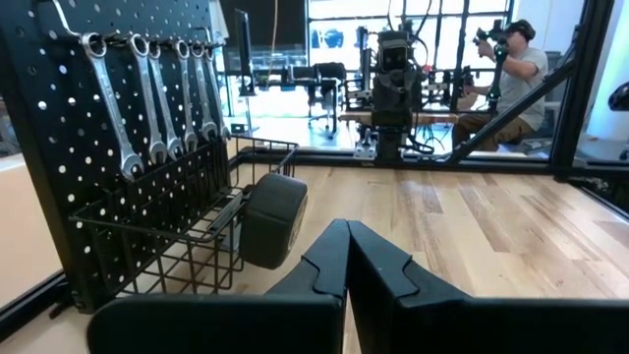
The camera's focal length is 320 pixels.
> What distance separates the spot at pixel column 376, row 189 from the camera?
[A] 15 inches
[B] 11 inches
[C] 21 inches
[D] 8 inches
[C] 21 inches
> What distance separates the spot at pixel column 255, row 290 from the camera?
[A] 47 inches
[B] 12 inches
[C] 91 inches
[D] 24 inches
[B] 12 inches
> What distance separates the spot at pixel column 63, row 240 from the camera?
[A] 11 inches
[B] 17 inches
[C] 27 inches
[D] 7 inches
[A] 11 inches
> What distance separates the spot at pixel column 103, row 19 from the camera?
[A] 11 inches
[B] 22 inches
[A] 11 inches
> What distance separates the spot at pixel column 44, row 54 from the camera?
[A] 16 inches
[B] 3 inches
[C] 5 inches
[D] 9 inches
[D] 9 inches
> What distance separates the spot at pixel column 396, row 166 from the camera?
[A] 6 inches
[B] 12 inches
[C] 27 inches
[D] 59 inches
[C] 27 inches
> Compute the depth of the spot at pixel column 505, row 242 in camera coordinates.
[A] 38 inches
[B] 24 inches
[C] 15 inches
[C] 15 inches
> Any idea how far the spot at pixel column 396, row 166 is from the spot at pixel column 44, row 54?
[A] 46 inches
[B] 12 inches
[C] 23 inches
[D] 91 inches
[C] 23 inches
